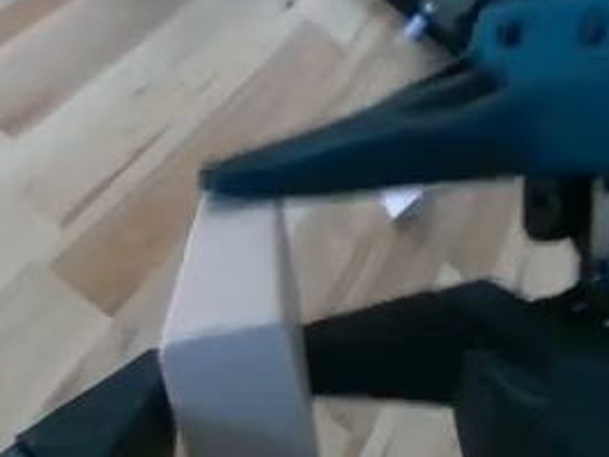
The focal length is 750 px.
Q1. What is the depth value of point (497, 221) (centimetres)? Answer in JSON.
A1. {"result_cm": 51.6}

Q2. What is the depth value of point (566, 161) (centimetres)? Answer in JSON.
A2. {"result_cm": 14.7}

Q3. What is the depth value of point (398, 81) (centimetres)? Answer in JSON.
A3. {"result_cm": 54.6}

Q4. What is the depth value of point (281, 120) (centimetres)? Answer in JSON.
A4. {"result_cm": 45.8}

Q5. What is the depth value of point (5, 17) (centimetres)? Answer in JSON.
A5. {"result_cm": 39.2}

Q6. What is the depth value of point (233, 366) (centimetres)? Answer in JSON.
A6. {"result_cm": 9.3}

